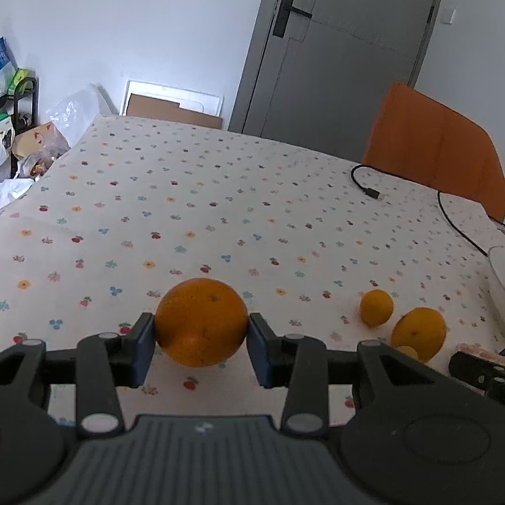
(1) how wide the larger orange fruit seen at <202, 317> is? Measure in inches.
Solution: It's about 1.5 inches across.
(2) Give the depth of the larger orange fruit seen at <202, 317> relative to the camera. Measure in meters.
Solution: Depth: 0.131 meters.
